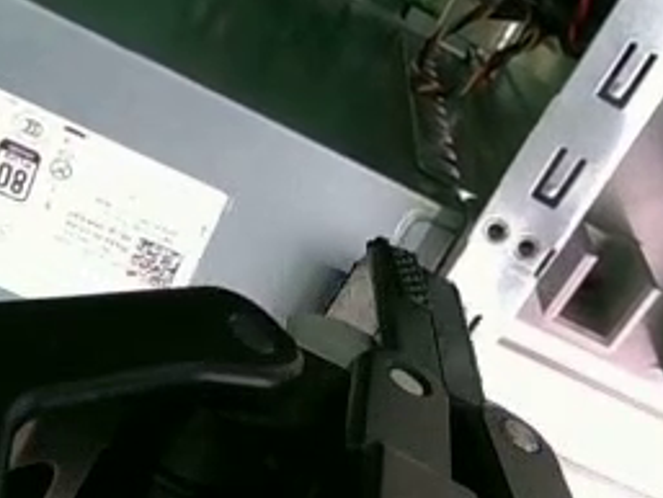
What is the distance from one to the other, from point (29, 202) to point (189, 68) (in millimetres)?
44

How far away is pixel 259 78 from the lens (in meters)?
0.226

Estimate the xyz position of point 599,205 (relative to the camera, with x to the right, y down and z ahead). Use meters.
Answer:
(0.097, -0.015, 0.376)

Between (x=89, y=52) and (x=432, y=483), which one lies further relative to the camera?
(x=89, y=52)

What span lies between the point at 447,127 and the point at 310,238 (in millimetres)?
61

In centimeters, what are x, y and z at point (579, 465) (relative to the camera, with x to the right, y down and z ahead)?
(10.6, 9.3, 43.0)

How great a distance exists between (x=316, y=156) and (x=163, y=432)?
0.110 metres

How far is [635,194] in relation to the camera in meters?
0.374

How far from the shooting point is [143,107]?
0.207 metres

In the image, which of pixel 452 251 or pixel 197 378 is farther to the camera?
pixel 452 251

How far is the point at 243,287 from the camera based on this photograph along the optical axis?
0.222 metres

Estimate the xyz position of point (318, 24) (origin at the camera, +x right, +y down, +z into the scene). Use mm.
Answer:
(-4, -62, 296)

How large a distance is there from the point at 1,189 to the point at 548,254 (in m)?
0.113

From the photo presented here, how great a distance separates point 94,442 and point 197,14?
0.164 metres

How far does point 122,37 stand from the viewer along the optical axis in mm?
206

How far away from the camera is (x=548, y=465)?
4.91 inches

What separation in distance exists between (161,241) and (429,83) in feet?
0.309

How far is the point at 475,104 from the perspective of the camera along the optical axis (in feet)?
0.932

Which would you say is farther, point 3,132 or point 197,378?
point 3,132

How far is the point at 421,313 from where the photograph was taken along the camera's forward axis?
15.2 centimetres

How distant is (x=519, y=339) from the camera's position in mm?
405
